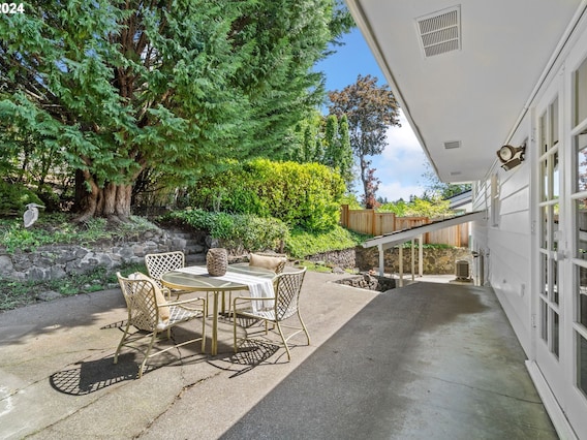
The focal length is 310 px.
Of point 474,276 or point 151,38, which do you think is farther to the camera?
point 474,276

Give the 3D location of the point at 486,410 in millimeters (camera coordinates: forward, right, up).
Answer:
(2109, 1332, -1315)

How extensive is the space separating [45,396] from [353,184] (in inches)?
816

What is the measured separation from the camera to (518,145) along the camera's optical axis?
3.83m

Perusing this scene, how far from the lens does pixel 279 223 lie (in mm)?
9326

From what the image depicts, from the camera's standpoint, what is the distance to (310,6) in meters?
7.14

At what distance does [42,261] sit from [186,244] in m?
2.62

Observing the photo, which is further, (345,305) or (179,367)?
(345,305)

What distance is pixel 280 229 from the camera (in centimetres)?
893

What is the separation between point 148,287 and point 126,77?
5.03m

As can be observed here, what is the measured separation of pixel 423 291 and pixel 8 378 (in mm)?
5667

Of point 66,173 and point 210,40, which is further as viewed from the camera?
point 66,173

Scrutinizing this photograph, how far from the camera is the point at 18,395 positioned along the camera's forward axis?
2.36 m

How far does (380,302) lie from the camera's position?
5.06m

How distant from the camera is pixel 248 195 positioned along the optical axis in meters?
9.39

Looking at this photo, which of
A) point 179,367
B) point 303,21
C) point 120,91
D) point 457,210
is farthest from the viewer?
point 457,210

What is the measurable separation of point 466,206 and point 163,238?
13000 millimetres

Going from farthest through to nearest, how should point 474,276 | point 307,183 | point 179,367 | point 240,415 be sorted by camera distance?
point 307,183 → point 474,276 → point 179,367 → point 240,415

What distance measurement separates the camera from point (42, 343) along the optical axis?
327 centimetres

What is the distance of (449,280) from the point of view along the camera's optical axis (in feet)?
36.4

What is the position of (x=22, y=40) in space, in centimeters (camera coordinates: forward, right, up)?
(443, -366, 242)

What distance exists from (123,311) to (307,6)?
23.5ft

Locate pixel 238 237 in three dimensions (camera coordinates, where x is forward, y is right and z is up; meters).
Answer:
(7.74, -1.33, -0.42)
